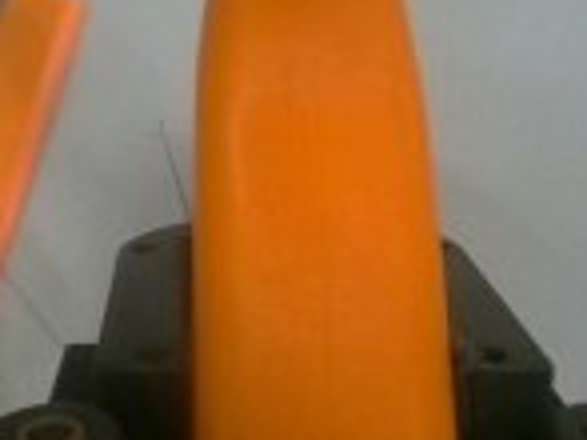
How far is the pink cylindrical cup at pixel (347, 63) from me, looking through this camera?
can't see any pink cylindrical cup

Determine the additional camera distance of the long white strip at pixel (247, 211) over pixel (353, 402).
not in view

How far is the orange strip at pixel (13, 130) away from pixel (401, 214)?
11.4 centimetres

